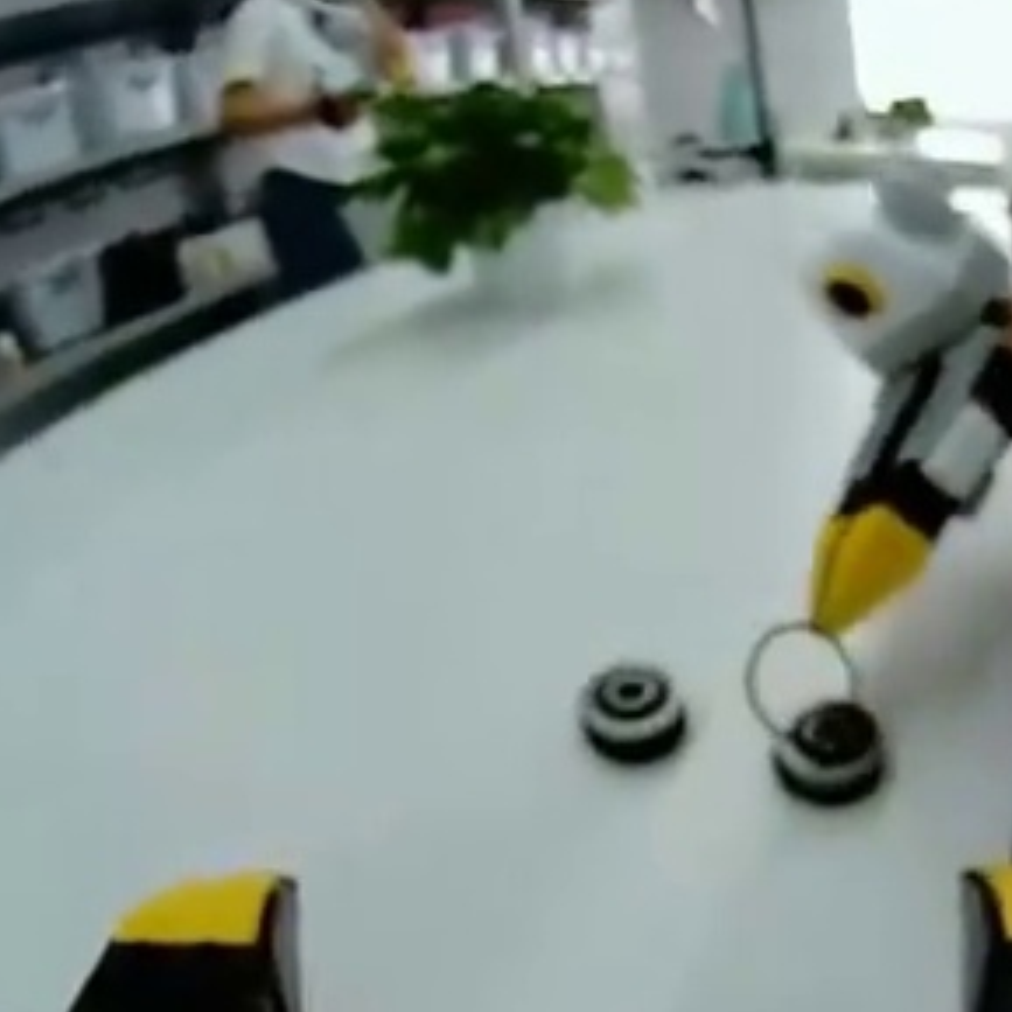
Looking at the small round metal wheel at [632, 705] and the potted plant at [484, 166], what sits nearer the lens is the small round metal wheel.
